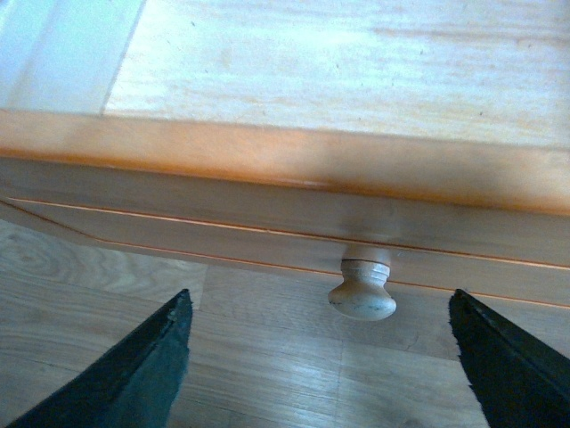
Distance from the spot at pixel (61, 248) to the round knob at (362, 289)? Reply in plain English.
The distance separating the round knob at (362, 289) and the spot at pixel (61, 248) is roughly 54.2 cm.
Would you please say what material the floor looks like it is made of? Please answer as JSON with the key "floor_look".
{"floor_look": "wood"}
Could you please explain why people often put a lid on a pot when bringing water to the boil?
A lid traps heat and steam, so the water boils sooner and less energy is used.
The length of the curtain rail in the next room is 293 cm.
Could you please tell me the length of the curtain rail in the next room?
293 cm
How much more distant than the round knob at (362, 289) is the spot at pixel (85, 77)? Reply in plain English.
The front-to-back separation from the round knob at (362, 289) back to the spot at pixel (85, 77) is 7.4 cm.
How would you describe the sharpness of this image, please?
Somewhat soft and slightly blurry
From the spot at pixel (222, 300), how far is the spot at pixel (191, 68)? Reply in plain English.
The 3D distance between the spot at pixel (222, 300) and the spot at pixel (191, 68) comes to 32.0 cm.
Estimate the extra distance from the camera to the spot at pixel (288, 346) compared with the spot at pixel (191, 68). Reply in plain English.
The spot at pixel (288, 346) is farther from the camera than the spot at pixel (191, 68) by 21.9 cm.
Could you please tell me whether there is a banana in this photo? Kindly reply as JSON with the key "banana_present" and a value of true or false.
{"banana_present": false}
